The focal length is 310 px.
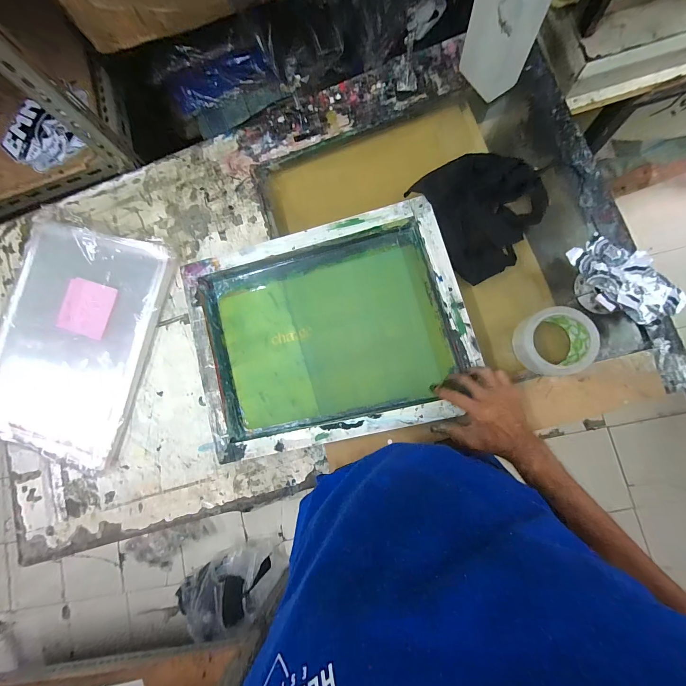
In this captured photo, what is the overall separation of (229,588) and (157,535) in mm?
413

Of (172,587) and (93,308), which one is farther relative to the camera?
(172,587)

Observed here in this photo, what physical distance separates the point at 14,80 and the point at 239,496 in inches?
28.68

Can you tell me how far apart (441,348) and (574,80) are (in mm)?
552

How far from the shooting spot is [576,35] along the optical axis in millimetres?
551

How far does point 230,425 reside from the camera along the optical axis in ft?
1.779

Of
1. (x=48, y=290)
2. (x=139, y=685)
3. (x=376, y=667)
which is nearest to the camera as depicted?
(x=376, y=667)

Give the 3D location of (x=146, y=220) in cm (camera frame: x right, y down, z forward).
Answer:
(-40.1, -25.0, 63.4)

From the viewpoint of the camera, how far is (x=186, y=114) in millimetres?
785

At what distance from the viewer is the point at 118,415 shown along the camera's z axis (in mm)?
593

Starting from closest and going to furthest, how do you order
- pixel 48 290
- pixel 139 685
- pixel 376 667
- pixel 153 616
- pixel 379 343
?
pixel 376 667 < pixel 379 343 < pixel 48 290 < pixel 139 685 < pixel 153 616

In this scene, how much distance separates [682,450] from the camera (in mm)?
1102

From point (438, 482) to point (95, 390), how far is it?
2.112 feet

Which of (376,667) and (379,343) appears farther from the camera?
(379,343)

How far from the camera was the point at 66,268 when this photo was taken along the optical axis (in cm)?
61.8

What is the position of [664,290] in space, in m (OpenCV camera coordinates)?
(0.457, -0.075, 0.442)

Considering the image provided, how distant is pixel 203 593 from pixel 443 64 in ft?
5.416

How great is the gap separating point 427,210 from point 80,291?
26.53 inches

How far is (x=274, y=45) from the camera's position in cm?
64.7

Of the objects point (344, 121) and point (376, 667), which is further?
point (344, 121)

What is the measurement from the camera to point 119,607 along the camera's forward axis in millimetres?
1297

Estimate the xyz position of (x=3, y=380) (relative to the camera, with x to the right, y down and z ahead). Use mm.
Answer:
(-656, 73, 602)

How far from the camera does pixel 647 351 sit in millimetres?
479
